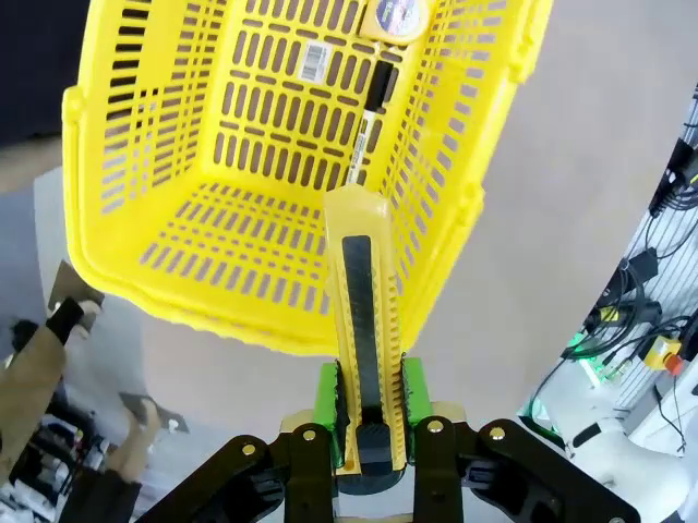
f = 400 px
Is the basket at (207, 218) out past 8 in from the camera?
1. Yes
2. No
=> 1.
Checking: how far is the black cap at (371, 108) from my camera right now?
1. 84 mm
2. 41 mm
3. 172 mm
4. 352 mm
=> 4.
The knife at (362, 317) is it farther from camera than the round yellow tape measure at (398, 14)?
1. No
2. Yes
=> 1.
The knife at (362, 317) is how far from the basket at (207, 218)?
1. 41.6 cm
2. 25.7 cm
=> 2.
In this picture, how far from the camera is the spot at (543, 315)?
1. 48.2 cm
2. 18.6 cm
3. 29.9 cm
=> 1.
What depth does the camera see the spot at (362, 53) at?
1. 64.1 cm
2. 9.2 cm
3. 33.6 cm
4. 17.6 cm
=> 3.
